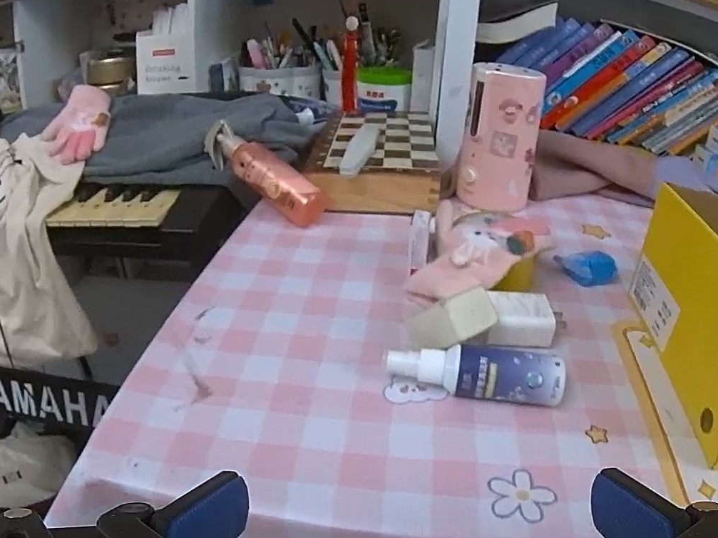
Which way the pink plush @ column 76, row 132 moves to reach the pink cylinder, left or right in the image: right.
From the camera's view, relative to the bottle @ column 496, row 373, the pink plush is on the left.
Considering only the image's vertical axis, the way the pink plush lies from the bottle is up.
